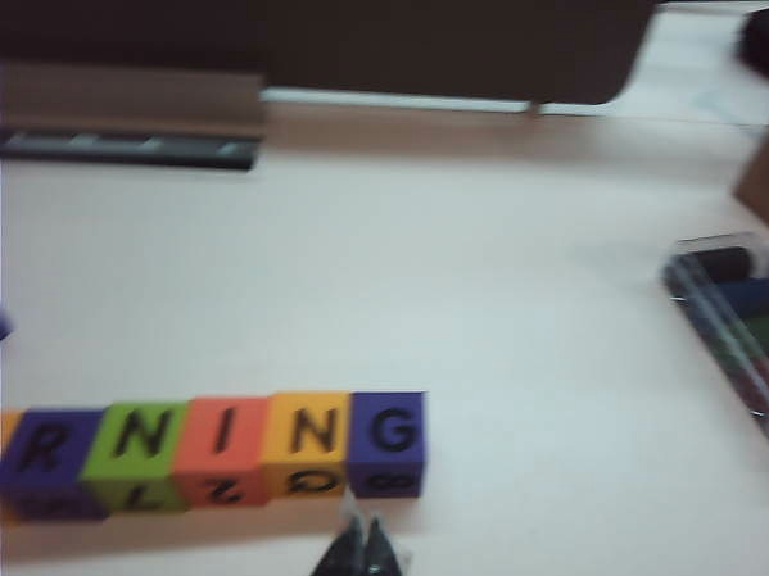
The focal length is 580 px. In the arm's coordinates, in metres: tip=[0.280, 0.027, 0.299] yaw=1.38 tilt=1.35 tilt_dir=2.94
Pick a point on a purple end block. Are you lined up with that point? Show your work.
Purple end block: at (387, 429)
Spot straight below the gripper: below the picture
Offset right in the picture ≈ -0.007 m
Offset up in the picture ≈ 0.169 m
Picture right, in the arm's axes = (cos(yaw), sin(yaw)) = (cos(1.38), sin(1.38)) = (0.190, 0.982)
Picture up, in the arm's axes = (-sin(yaw), cos(yaw)) = (-0.982, 0.190)
Move = offset right · picture right + offset up · picture up = -0.007 · (0.190, 0.982) + 0.169 · (-0.982, 0.190) = (-0.167, 0.025) m
Target = tip + move = (0.280, 0.027) + (-0.167, 0.025) = (0.113, 0.052) m
Distance to move = √((-0.167)² + 0.025²) = 0.169 m
Lined up (within 0.02 m)? 0.169 ≥ 0.02, so no
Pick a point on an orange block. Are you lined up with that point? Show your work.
Orange block: at (307, 429)
Spot straight below the gripper: below the picture
Offset right in the picture ≈ -0.057 m
Offset up in the picture ≈ 0.167 m
Picture right, in the arm's axes = (cos(yaw), sin(yaw)) = (cos(1.38), sin(1.38)) = (0.190, 0.982)
Picture up, in the arm's axes = (-sin(yaw), cos(yaw)) = (-0.982, 0.190)
Move = offset right · picture right + offset up · picture up = -0.057 · (0.190, 0.982) + 0.167 · (-0.982, 0.190) = (-0.175, -0.024) m
Target = tip + move = (0.280, 0.027) + (-0.175, -0.024) = (0.105, 0.003) m
Distance to move = √((-0.175)² + (-0.024)²) = 0.177 m
Lined up (within 0.02 m)? 0.177 ≥ 0.02, so no
